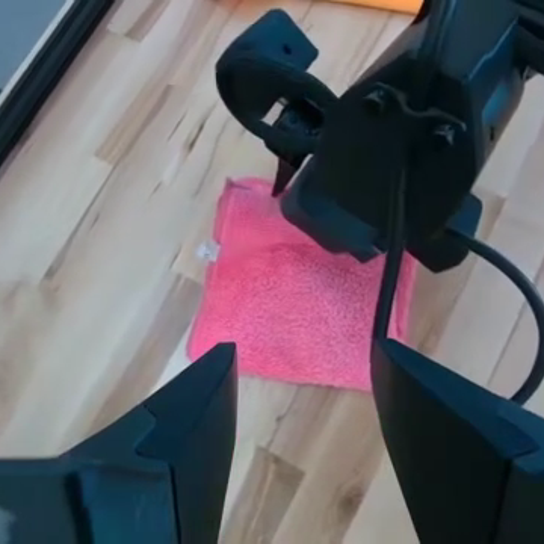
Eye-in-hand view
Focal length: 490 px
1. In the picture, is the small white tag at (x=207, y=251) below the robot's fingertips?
No.
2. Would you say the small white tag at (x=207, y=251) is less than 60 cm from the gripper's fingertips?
yes
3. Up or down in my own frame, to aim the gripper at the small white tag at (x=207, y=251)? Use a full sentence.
In the end effector's frame, the vertical direction toward the small white tag at (x=207, y=251) is down.
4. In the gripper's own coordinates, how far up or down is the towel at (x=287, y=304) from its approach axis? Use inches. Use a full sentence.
The TCP, moving up or down in the gripper's own frame to center on the towel at (x=287, y=304), needs to go 3.5 in down.
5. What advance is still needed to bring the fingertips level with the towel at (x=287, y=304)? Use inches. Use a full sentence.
The along-axis distance from the fingertips to the towel at (x=287, y=304) works out to 9.6 in.
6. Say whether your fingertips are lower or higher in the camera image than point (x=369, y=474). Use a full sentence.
In the camera image, the fingertips appear higher than point (x=369, y=474).
